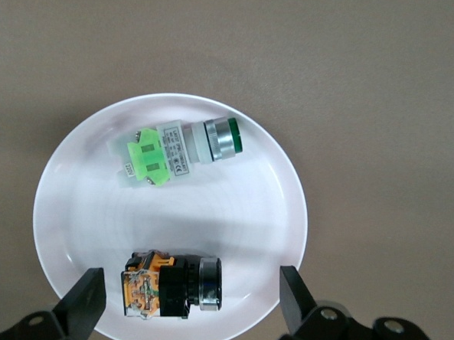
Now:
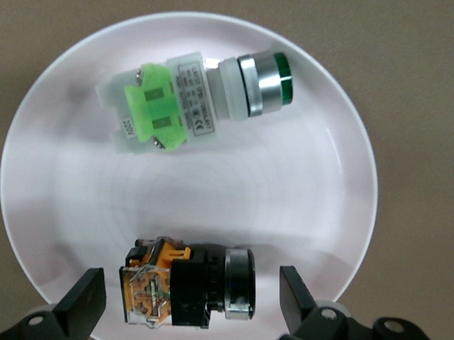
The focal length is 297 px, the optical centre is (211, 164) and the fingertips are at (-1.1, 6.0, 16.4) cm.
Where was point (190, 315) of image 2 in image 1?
[173, 308]
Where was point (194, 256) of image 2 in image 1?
[176, 263]
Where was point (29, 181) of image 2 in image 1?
[53, 205]
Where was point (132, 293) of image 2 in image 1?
[130, 292]
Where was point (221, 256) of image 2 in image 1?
[197, 263]
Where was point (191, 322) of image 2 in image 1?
[174, 313]
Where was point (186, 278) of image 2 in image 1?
[171, 279]
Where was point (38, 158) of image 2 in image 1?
[61, 190]
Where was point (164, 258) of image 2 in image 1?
[154, 265]
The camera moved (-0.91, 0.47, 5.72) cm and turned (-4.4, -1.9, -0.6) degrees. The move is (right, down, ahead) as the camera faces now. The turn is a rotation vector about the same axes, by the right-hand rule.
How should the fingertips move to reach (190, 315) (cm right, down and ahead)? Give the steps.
In image 1: (173, 308)
Lens distortion: small
With the camera's turn undone = (173, 308) rotated by (4.4, 1.9, 0.6) degrees = (183, 280)
Disparity in y = 280 - 315 = -35 px
Pixels from centre = 280 - 164 = 116 px
Depth = (focal length × move down - pixels from centre × move ahead) / disparity = (297 × 0.47 - 116 × 5.72) / (-35) = (139.59 - 663.52) / (-35) = -523.93 / (-35) = 15.0 cm
Right of the camera = (x - centre x) × depth / focal length = (190 - 211) × 15.0 / 297 = -1.1 cm
Down from the camera = (y - centre y) × depth / focal length = (315 - 164) × 15.0 / 297 = 7.6 cm
From the fingertips = (right, down, depth) - fingertips = (-1.1, 7.6, 15.0) - (-1.1, 6.0, 16.4) = (0.0, 1.6, -1.4) cm
Between the fingers? maybe
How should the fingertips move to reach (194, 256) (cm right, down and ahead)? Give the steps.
In image 1: (176, 263)
Lens distortion: small
With the camera's turn undone = (176, 263) rotated by (4.4, 1.9, 0.6) degrees = (186, 238)
Disparity in y = 238 - 256 = -18 px
Pixels from centre = 238 - 164 = 74 px
Depth = (focal length × move down - pixels from centre × move ahead) / disparity = (297 × 0.47 - 74 × 5.72) / (-18) = (139.59 - 423.28) / (-18) = -283.69 / (-18) = 15.8 cm
Right of the camera = (x - centre x) × depth / focal length = (194 - 211) × 15.8 / 297 = -0.9 cm
Down from the camera = (y - centre y) × depth / focal length = (256 - 164) × 15.8 / 297 = 4.9 cm
From the fingertips = (right, down, depth) - fingertips = (-0.9, 4.9, 15.8) - (-1.1, 6.0, 16.4) = (0.2, -1.1, -0.6) cm
Between the fingers? maybe
